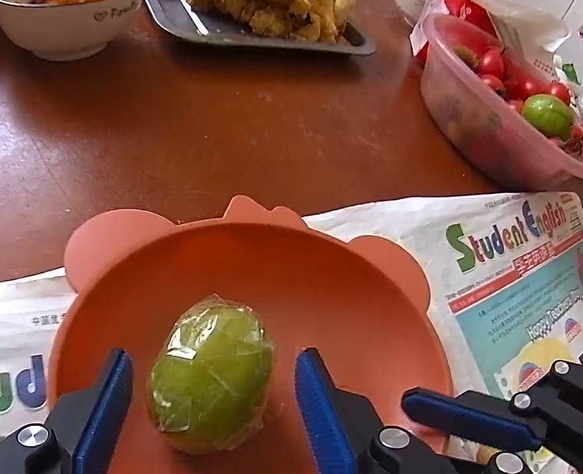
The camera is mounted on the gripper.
Q: how far away is the point at x=123, y=155 from the camera in this shot
1: 12.2in
2: 8.0in
3: 5.3in
A: 2
Q: Does the point at x=126, y=213 lie farther from the camera than the point at x=269, y=358?
1: No
2: Yes
A: 2
Q: Distance of the point at x=279, y=269 from the lens?
1: 3.2in
2: 14.9in
3: 7.0in
A: 3
Q: So how far away from us is the point at x=463, y=304 in this picture?
1: 5.1in
2: 8.8in
A: 2
